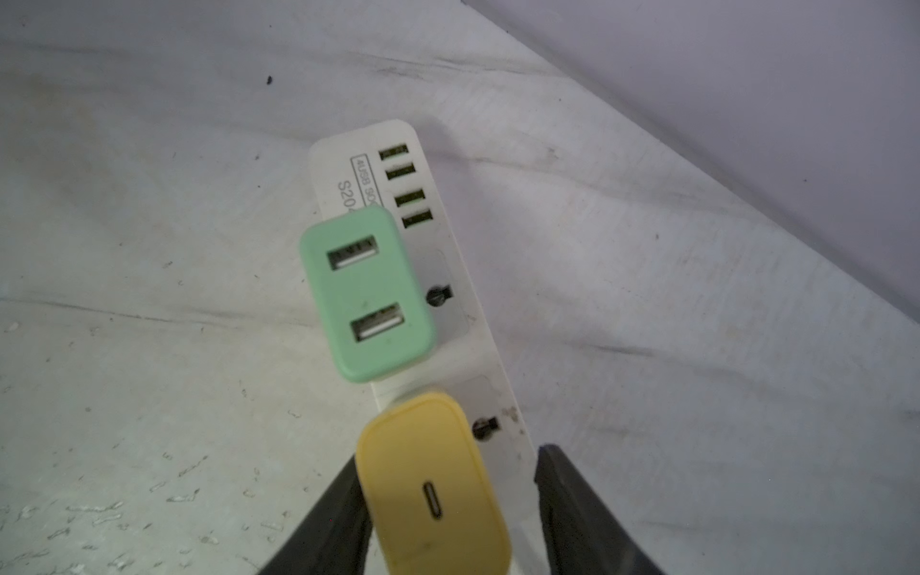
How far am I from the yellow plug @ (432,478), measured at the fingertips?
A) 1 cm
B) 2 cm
B
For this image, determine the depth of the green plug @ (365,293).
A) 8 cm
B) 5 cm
A
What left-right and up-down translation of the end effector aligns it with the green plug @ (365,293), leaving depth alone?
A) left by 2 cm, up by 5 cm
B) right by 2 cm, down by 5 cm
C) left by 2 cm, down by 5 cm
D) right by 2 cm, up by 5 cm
A
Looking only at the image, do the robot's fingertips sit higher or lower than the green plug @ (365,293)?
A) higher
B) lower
B
